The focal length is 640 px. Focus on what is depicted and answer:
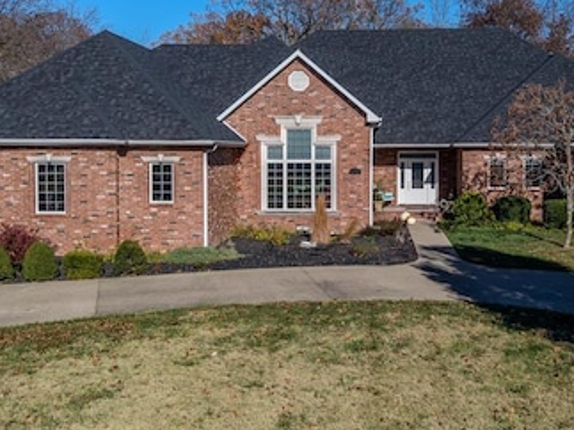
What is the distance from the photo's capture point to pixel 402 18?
49.8m

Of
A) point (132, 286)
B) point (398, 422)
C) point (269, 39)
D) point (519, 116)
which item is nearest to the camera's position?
point (398, 422)

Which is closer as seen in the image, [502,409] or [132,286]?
[502,409]

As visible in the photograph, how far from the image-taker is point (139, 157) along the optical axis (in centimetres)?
1840

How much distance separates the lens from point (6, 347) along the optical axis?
10145 mm

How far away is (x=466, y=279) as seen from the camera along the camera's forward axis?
46.3 feet

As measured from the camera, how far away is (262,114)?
70.4 feet

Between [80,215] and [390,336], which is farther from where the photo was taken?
[80,215]

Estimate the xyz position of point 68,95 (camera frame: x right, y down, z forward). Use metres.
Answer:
(-6.63, -3.69, 19.97)

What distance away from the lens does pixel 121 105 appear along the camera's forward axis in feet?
63.7

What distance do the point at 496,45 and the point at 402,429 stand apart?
24684mm

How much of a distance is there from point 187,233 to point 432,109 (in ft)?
39.8

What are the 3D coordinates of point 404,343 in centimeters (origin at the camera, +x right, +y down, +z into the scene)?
(178, 192, 968)

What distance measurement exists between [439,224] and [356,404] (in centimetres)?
1605

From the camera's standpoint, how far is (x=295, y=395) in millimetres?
7983

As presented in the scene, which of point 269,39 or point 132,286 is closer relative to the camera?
point 132,286

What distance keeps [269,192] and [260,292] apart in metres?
8.73

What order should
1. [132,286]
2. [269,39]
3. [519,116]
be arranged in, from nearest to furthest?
1. [132,286]
2. [519,116]
3. [269,39]

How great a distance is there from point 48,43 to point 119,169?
35.8 m

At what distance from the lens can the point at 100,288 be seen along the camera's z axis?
558 inches

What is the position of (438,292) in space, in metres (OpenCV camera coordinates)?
(3.08, 1.56, 12.96)

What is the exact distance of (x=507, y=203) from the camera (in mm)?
22506

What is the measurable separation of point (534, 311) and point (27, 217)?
1396 cm
